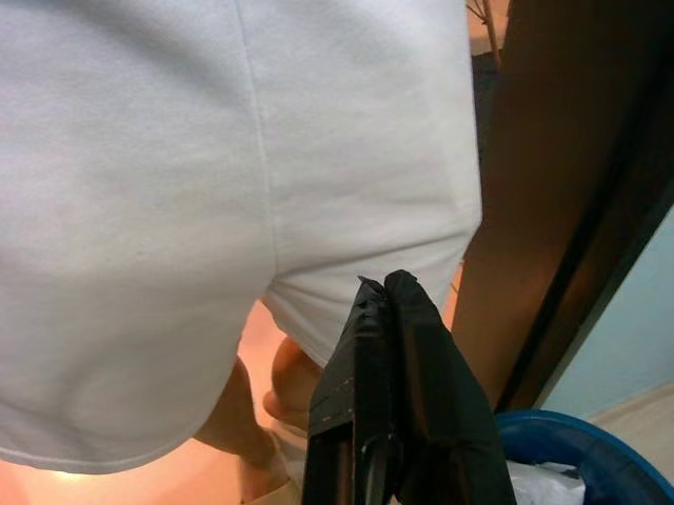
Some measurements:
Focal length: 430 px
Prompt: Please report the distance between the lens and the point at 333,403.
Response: About 7.2 centimeters

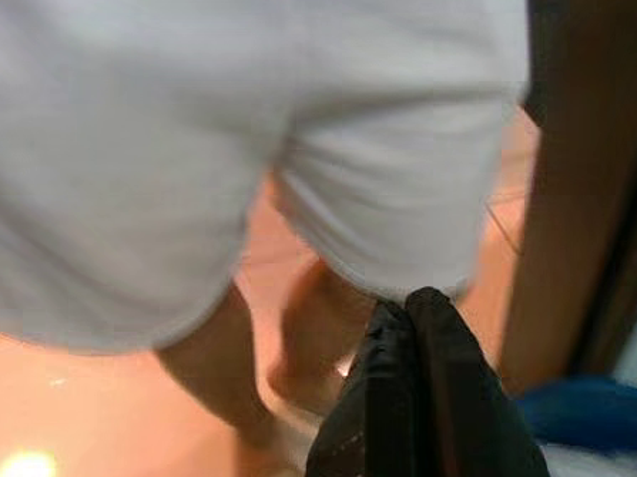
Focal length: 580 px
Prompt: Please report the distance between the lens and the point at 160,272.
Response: About 36.7 centimeters

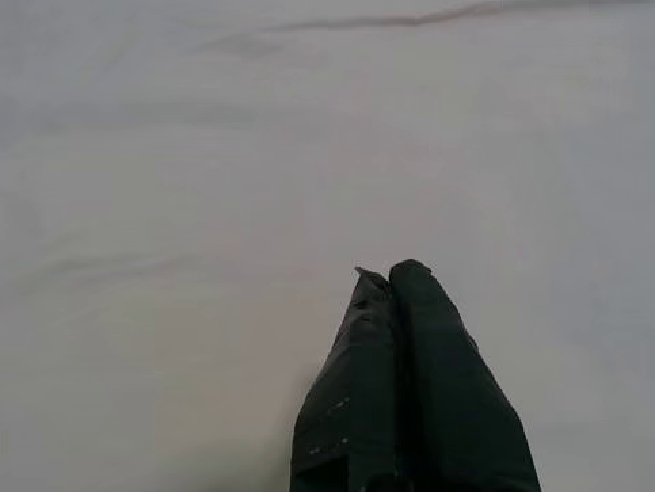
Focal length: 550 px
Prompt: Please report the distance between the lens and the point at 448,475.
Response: About 6.1 centimeters

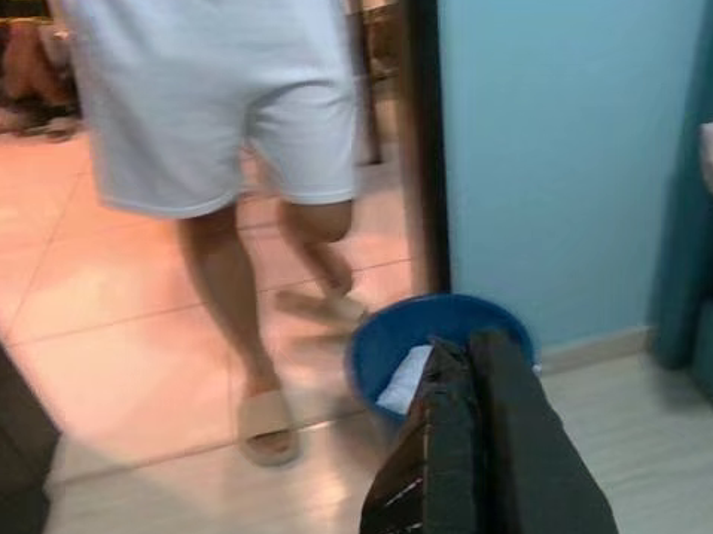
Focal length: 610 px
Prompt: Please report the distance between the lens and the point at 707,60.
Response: About 88.5 centimeters

